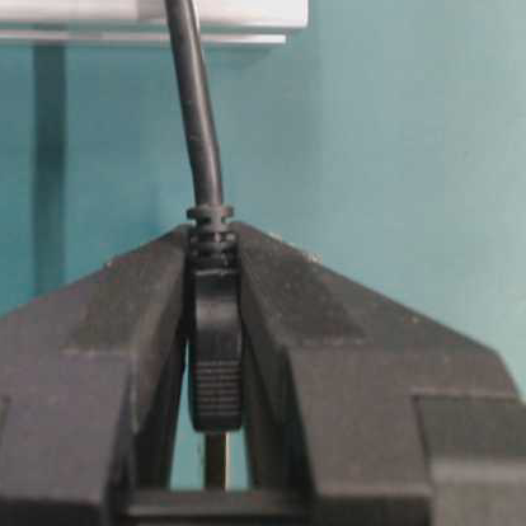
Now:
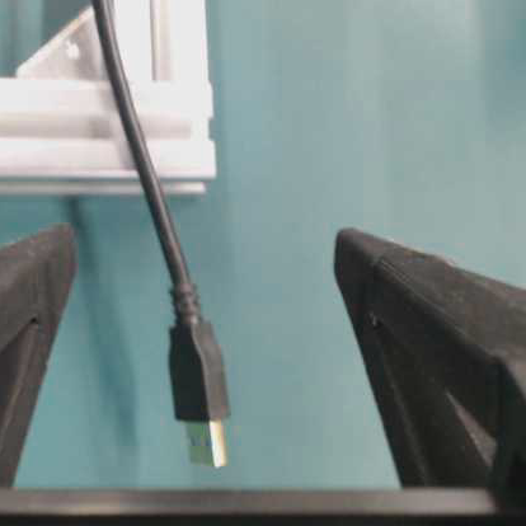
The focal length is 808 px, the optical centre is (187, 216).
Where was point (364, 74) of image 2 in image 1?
out of view
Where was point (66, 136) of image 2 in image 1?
out of view
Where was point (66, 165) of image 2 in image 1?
[70, 4]
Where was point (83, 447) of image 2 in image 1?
hidden
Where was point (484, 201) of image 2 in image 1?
out of view
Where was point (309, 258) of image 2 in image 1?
[431, 142]
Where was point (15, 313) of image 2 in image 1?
on the gripper
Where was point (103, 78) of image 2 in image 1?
out of view
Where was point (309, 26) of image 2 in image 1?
out of view
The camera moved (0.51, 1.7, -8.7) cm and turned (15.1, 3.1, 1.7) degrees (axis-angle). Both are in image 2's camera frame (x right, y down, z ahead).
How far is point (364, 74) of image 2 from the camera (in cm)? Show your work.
In image 1: out of view, so can't triangulate
Depth ≈ 29.6 cm
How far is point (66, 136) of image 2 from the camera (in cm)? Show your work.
In image 1: out of view, so can't triangulate
Depth ≈ 25.0 cm
